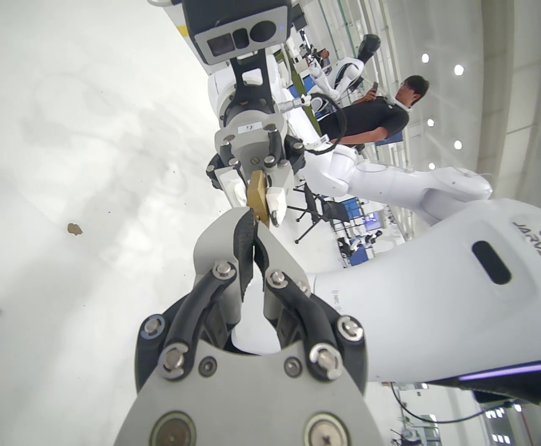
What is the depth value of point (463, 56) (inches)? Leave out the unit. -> 122.2
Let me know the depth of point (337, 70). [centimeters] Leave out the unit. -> 200.3
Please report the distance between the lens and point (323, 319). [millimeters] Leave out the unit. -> 73
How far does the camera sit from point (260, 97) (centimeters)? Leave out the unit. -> 21.5
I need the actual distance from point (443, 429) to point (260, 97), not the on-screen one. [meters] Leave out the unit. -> 5.482
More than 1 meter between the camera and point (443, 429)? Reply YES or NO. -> YES
